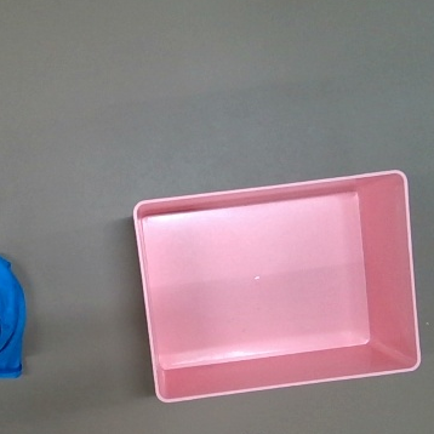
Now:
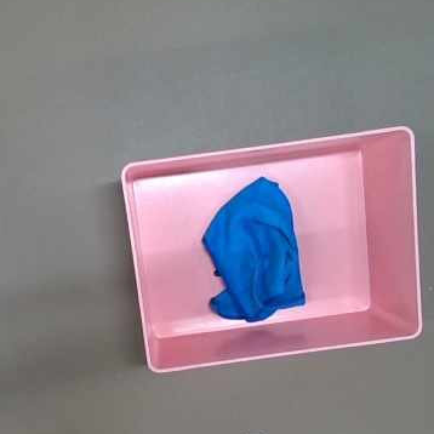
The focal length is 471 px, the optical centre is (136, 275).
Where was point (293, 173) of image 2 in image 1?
[294, 212]
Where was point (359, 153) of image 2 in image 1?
[356, 194]
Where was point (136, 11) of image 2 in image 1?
[147, 62]
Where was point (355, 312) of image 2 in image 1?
[355, 345]
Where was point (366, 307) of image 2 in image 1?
[366, 340]
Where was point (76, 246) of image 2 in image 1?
[87, 279]
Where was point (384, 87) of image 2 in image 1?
[378, 134]
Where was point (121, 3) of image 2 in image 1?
[134, 54]
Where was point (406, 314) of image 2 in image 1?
[405, 347]
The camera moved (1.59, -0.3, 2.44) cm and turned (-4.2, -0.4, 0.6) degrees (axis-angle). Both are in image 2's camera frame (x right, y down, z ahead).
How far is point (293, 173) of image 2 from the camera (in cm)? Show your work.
Match in image 1: (294, 212)
Lens distortion: small
With the camera's turn undone = (294, 212) rotated by (4.2, 0.4, -0.6) degrees = (299, 175)
Parallax in x = 299 − 293 = 6 px, too small to triangulate
Estimated depth ≈ 60.4 cm
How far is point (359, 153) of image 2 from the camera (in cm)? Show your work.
Match in image 1: (356, 194)
Lens distortion: small
With the camera's turn undone = (356, 194) rotated by (4.2, 0.4, -0.6) degrees = (362, 155)
Parallax in x = 362 − 359 = 3 px, too small to triangulate
Estimated depth ≈ 59.8 cm
